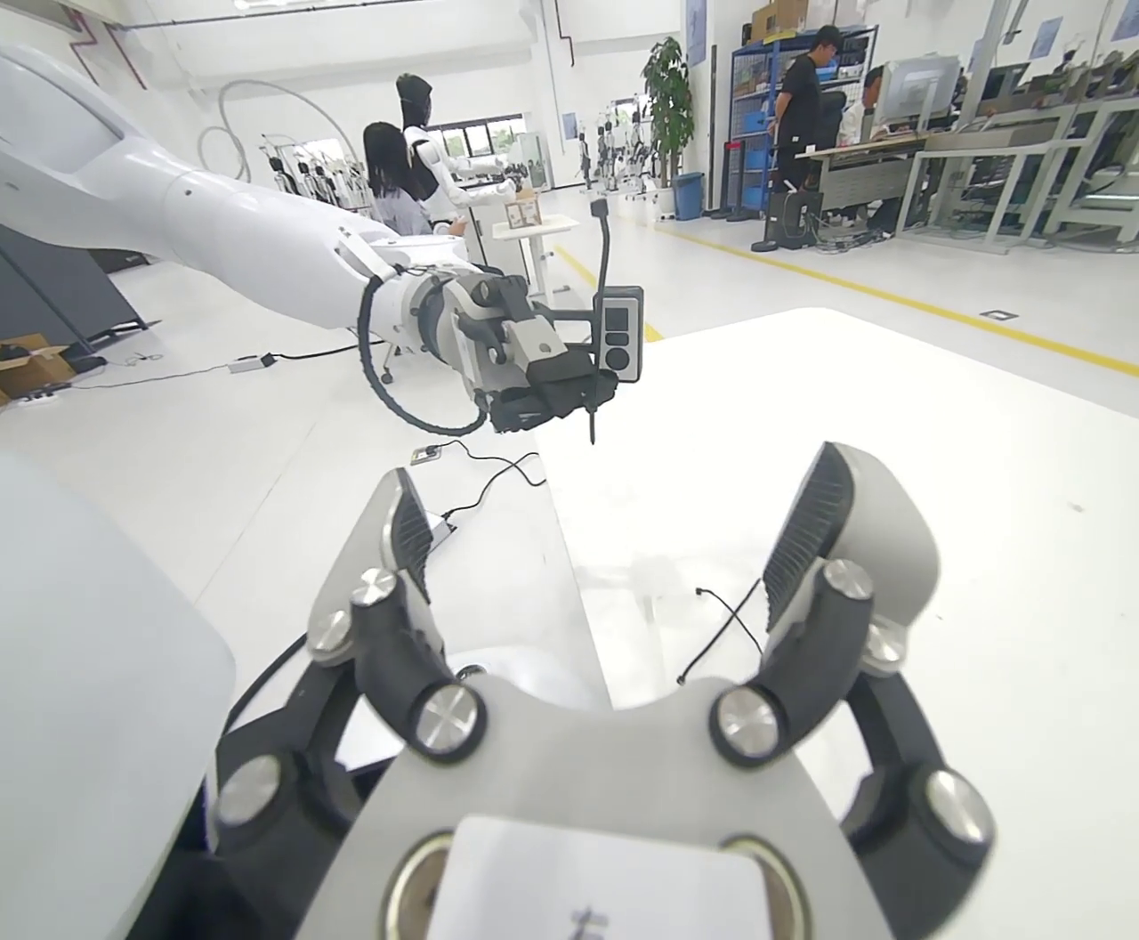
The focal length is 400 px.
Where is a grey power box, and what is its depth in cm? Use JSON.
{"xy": [618, 344], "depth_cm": 29.0}
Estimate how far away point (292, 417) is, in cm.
221.4
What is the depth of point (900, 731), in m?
0.062
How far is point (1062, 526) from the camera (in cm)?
31.5
